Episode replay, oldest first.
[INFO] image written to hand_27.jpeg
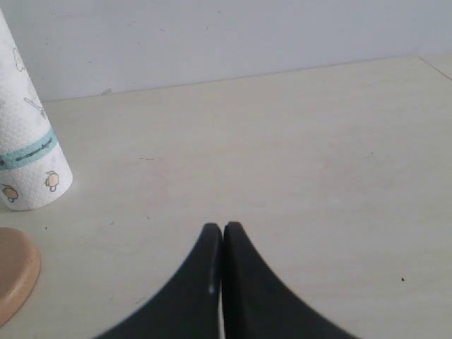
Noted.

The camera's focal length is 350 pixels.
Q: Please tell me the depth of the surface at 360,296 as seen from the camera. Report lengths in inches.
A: Around 11.0 in.
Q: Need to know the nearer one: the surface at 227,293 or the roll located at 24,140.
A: The surface at 227,293.
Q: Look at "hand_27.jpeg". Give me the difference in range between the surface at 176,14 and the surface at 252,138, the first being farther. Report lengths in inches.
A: Around 4.3 in.
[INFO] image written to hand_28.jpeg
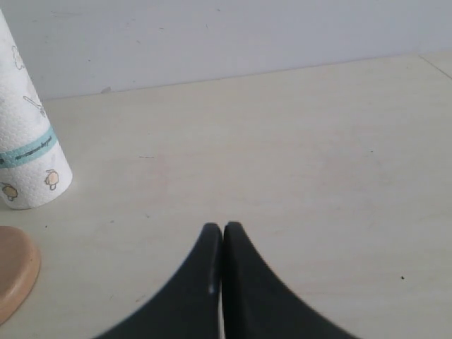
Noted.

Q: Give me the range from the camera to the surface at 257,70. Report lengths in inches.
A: Around 26.2 in.
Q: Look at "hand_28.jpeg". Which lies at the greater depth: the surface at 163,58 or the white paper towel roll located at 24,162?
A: The surface at 163,58.
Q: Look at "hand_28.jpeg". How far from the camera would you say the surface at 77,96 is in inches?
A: Around 26.7 in.
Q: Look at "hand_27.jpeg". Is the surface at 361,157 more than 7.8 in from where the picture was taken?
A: Yes.
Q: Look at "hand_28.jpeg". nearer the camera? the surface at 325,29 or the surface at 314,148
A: The surface at 314,148.
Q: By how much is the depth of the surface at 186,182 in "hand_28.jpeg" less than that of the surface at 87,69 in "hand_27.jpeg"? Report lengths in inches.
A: 8.9 in.
